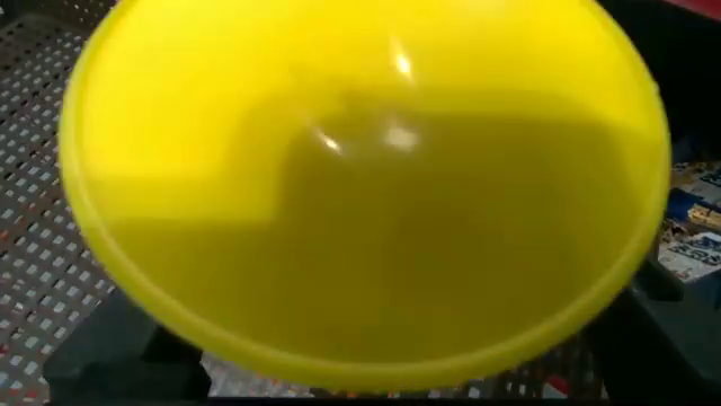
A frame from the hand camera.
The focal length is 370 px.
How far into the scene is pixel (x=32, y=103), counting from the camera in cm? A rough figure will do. The range from the camera to pixel (x=32, y=103) is 27 centimeters.
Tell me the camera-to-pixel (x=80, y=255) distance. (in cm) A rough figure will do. Pixel (x=80, y=255) lies at roughly 25 centimeters from the camera.
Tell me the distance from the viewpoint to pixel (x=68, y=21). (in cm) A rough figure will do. From the viewpoint of this photo, pixel (x=68, y=21) is 30 centimeters away.
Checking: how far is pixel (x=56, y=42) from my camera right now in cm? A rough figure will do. Looking through the camera, pixel (x=56, y=42) is about 30 centimeters away.
